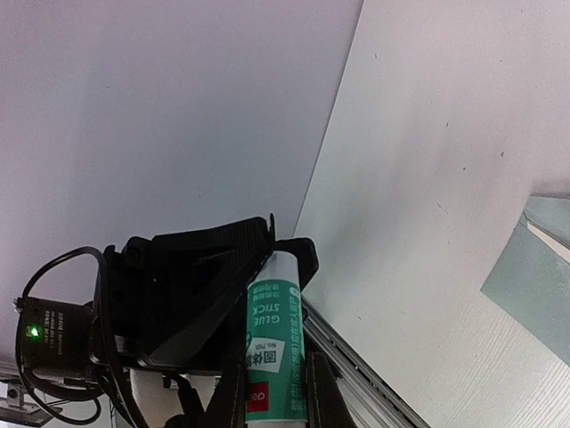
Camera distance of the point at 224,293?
10.9 cm or so.
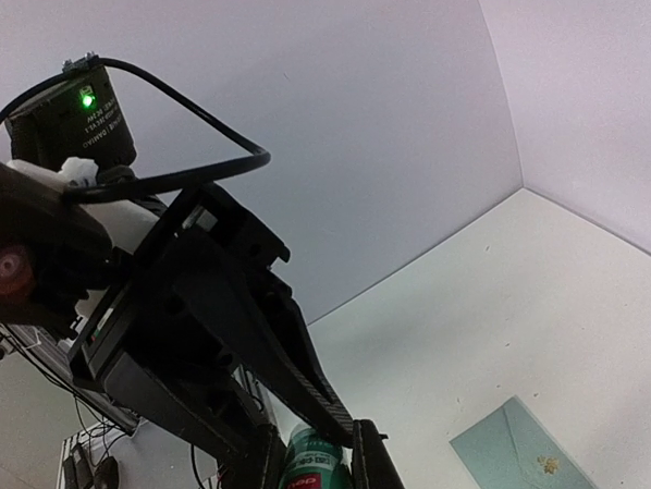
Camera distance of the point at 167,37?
45.5 cm or so.
